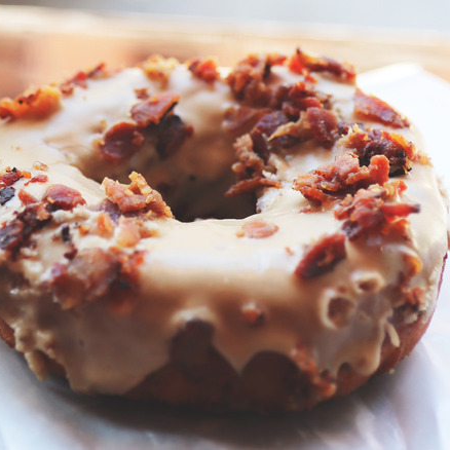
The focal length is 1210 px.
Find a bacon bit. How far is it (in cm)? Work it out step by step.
Position in the image: (341, 178)
Opposite edges: (295, 189), (388, 165)
Size in pixels = √((388 − 295)² + (189 − 165)²) = 96 px
Actual size ≈ 1.9 cm
Depth = focal length × actual size / size in pixels = 1210 × 1.9 / 96 = 23.9 cm
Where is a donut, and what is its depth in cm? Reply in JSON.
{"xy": [203, 230], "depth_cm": 23.6}
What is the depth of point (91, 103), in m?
0.284
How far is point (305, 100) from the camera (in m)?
0.277
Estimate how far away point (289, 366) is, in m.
0.219
